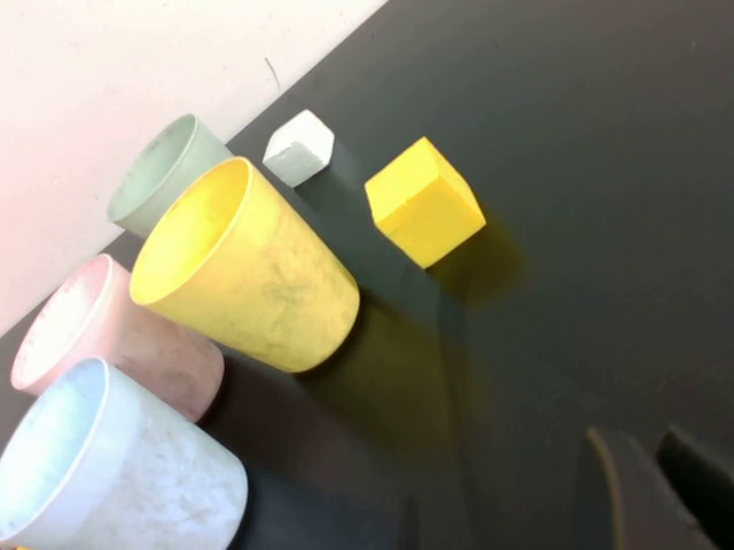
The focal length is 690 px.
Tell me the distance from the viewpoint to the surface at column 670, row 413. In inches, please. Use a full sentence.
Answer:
The surface at column 670, row 413 has a depth from the camera of 8.0 inches.
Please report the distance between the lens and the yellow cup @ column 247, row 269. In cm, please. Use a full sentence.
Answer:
The yellow cup @ column 247, row 269 sits 28.2 centimeters from the camera.
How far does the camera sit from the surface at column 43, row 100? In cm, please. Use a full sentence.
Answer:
From the viewpoint of this photo, the surface at column 43, row 100 is 58.9 centimeters away.
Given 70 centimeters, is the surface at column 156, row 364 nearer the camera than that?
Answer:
yes
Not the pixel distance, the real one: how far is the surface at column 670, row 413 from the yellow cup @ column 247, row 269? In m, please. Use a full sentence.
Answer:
The real-world distance between the surface at column 670, row 413 and the yellow cup @ column 247, row 269 is approximately 0.163 meters.
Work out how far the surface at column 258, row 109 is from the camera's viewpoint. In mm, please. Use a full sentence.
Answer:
The z-distance from the camera to the surface at column 258, row 109 is 607 millimeters.
